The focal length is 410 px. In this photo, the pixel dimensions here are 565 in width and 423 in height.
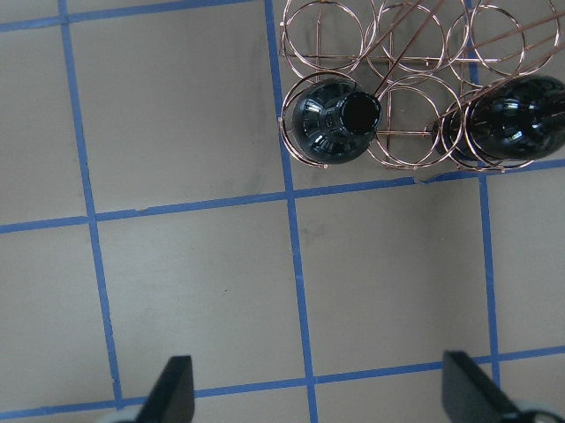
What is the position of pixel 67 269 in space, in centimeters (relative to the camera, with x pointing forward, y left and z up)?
(51.2, 27.0, -7.2)

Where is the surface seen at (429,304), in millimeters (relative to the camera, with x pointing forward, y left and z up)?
(520, -184, -118)

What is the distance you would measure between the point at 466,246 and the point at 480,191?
0.070m

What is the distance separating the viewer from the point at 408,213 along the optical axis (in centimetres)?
51.0

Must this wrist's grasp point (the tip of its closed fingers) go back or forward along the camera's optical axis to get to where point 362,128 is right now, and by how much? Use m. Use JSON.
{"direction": "forward", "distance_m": 0.105}

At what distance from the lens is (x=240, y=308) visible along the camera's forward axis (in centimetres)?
51.8

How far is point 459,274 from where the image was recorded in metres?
0.517

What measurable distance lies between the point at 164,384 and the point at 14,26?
0.535m

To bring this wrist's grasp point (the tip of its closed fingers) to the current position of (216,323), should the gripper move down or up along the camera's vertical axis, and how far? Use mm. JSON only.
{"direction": "down", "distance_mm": 85}

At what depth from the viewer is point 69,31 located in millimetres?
486

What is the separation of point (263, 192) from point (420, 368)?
303mm

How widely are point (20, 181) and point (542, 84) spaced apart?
0.564 metres

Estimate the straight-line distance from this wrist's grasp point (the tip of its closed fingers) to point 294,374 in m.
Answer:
0.396

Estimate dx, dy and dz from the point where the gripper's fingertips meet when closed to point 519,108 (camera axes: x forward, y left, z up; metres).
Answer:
(0.178, -0.182, 0.143)

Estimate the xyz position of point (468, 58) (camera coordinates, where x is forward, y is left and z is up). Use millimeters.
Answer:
(494, -222, 185)

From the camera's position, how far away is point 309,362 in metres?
0.525

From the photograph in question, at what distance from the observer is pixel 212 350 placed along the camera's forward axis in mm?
523

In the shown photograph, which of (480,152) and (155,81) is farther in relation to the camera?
(155,81)

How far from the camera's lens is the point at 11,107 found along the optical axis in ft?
1.619

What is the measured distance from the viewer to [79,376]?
0.524 metres

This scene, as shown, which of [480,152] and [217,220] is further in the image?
[217,220]

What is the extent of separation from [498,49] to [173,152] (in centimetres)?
41.2

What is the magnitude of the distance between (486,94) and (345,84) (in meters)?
0.137

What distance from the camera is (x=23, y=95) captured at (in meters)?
0.492
